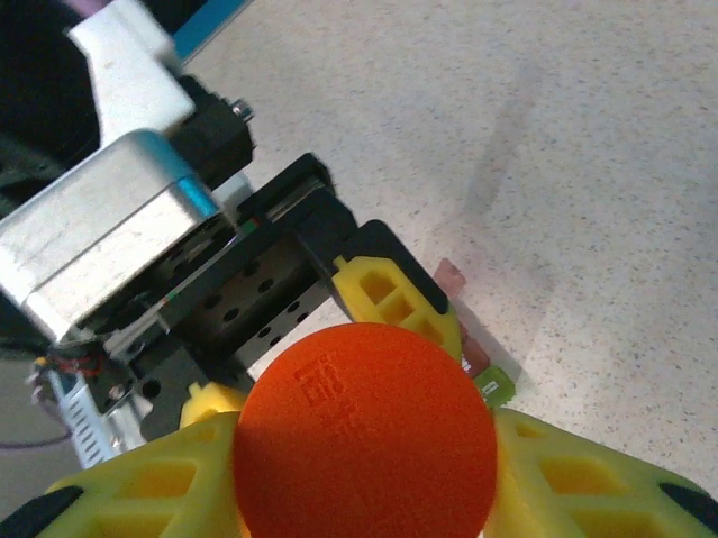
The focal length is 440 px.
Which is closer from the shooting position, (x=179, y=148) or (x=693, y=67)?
(x=179, y=148)

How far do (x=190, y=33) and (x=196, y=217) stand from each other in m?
0.665

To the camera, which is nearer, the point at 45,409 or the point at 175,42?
the point at 45,409

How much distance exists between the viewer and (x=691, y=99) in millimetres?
380

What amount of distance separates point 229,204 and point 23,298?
0.076 m

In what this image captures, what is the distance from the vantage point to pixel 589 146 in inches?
15.62

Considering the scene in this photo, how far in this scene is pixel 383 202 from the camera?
17.59 inches

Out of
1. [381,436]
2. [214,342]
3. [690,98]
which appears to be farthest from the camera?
[690,98]

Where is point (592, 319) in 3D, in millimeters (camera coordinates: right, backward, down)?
(192, -358, 42)

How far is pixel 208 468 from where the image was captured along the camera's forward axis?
6.6 centimetres

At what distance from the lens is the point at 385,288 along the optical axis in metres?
0.147

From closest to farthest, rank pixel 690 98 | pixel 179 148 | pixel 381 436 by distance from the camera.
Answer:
pixel 381 436 < pixel 179 148 < pixel 690 98

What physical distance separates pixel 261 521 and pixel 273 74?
22.17 inches

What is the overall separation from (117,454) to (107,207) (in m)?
0.483

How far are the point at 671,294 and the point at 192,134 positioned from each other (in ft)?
1.250

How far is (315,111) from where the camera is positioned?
506mm

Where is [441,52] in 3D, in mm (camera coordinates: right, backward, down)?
(88, -474, -234)

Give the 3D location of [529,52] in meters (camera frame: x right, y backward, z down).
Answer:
(0.172, -0.441, -0.218)

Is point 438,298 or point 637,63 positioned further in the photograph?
point 637,63

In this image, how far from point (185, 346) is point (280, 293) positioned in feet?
0.140

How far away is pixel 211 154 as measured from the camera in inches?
3.82

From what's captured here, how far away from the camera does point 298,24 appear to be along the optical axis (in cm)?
55.2

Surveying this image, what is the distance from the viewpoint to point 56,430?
0.509 m
